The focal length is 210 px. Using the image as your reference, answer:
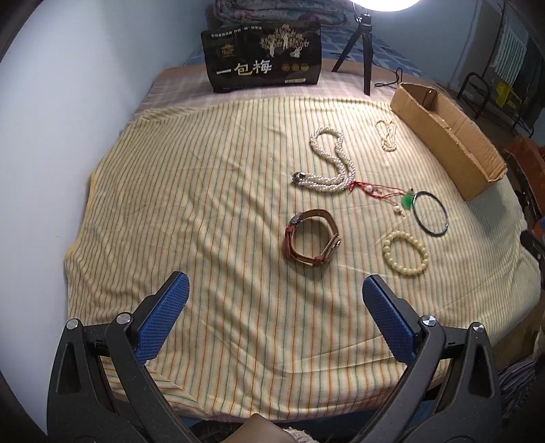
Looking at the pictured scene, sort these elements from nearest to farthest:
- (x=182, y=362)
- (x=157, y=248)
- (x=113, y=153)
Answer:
(x=182, y=362) → (x=157, y=248) → (x=113, y=153)

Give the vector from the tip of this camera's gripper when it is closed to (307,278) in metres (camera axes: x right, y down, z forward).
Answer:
(0.035, 0.029, 0.073)

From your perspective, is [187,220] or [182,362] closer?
[182,362]

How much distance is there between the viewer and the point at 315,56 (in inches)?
13.21

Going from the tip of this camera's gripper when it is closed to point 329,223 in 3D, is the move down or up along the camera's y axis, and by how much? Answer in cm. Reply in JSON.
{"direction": "up", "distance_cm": 2.6}

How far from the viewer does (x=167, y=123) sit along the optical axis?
329 millimetres

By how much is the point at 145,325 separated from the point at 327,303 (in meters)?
0.171

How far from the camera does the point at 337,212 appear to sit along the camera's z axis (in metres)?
0.241

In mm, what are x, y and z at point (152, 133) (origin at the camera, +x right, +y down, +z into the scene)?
(-220, -149, 317)

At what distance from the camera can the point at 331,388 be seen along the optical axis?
0.146m

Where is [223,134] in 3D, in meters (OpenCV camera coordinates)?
(-0.078, -0.127, 0.306)

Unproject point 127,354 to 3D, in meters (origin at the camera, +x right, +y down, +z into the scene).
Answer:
(-0.048, 0.046, 0.045)

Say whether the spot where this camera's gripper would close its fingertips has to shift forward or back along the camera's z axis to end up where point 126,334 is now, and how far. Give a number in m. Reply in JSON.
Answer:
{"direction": "back", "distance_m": 0.075}

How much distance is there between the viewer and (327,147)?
0.294m

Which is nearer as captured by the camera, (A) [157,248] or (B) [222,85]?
(A) [157,248]

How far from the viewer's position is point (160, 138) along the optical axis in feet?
1.011

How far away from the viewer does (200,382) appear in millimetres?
150

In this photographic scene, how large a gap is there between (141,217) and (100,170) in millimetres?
155

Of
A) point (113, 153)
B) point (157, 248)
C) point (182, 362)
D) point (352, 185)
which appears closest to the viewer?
point (182, 362)

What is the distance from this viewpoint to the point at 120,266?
0.205m

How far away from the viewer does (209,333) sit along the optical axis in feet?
0.584

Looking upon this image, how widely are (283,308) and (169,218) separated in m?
0.169

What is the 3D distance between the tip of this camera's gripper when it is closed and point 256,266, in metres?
0.085

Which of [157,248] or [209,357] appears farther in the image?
[157,248]

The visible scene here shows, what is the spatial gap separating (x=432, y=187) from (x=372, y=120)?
0.165 meters

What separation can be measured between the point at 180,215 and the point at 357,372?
266 mm

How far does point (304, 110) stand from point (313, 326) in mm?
329
